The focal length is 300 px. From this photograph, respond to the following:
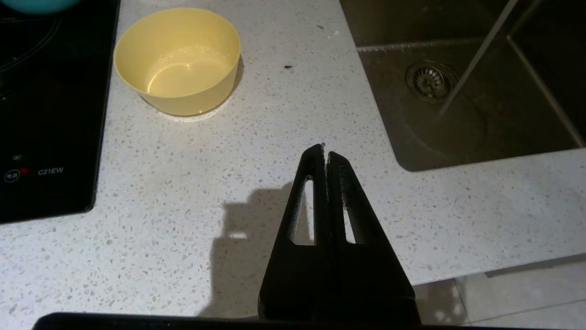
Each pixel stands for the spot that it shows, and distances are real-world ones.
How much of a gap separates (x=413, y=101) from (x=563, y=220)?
41.0 cm

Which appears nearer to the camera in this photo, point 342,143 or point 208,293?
point 208,293

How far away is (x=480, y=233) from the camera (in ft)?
0.873

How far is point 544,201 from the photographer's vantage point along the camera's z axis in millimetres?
282

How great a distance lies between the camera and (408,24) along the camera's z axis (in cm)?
66.3

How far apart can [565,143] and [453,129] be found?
223mm

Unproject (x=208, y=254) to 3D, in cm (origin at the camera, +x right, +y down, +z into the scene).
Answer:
(-7.2, 7.2, 24.8)

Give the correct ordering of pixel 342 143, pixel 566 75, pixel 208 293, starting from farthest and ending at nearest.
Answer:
pixel 566 75, pixel 342 143, pixel 208 293

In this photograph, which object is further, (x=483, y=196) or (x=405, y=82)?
(x=405, y=82)

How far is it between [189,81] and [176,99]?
0.067 m

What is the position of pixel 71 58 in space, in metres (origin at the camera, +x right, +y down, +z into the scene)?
(-0.248, -0.121, 0.328)

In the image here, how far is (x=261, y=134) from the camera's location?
0.305 metres

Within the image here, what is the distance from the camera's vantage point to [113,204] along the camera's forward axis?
0.864 ft

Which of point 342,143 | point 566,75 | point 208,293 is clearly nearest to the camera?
point 208,293

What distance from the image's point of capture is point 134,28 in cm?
30.2

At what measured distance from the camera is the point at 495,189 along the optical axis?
286mm

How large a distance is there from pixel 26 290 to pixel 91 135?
0.140 m

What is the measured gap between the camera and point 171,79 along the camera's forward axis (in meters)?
0.332

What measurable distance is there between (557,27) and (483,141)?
11.73 inches

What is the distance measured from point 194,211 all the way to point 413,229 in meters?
0.196

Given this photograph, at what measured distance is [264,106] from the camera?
322 mm

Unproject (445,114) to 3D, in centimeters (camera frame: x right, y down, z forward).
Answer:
(31.6, -11.4, 62.5)

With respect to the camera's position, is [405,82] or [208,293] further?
[405,82]
